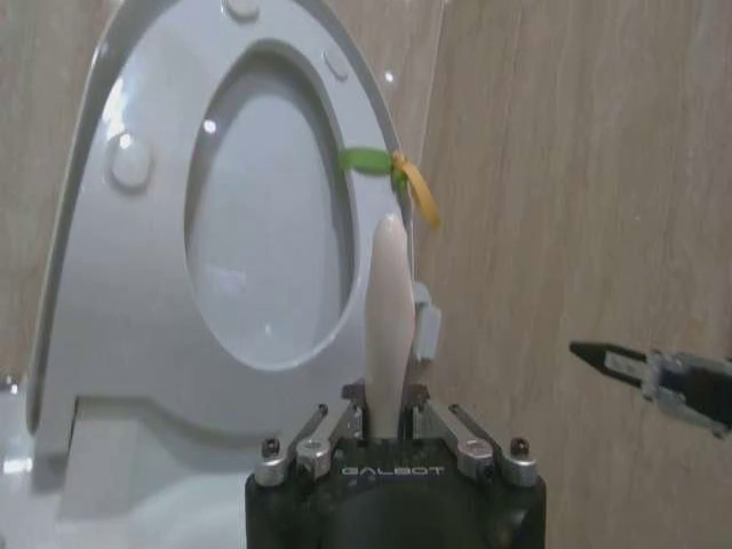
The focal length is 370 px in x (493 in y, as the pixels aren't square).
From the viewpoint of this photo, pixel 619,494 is 534 millimeters away.
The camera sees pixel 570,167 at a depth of 650 millimeters.
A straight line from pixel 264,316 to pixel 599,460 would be 517 millimeters long.
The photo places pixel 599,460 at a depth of 558 millimeters.
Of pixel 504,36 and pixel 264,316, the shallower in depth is pixel 264,316.
